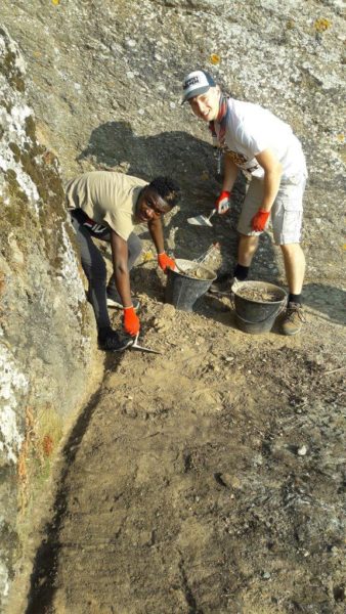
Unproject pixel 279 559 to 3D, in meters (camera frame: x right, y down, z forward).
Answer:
(0.50, 1.17, 2.45)

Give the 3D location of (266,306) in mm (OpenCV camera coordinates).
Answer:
(736, -4, 4156)

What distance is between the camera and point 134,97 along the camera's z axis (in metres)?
4.30

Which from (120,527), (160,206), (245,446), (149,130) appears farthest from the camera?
(149,130)

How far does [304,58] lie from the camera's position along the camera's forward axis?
13.6 ft

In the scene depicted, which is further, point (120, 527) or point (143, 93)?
point (143, 93)

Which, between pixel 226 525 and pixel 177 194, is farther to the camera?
pixel 177 194

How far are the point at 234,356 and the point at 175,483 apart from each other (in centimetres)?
143

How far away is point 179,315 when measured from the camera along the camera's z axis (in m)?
4.43

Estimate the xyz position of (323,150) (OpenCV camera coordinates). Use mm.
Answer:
(1265, -1308, 4434)

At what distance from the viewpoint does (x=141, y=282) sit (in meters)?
4.75

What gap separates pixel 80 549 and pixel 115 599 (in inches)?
11.4

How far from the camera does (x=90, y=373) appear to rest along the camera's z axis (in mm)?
3680

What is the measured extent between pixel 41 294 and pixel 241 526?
168cm

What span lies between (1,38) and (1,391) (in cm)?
221

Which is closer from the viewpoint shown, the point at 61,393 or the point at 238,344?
the point at 61,393

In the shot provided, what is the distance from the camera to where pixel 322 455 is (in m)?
3.06

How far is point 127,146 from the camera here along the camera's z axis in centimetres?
446

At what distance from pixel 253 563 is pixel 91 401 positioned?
1.46 meters

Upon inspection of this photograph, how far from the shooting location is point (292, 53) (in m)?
4.16

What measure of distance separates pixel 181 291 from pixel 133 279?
60cm

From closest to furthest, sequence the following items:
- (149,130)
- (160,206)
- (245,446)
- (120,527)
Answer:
1. (120,527)
2. (245,446)
3. (160,206)
4. (149,130)

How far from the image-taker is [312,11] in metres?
4.04
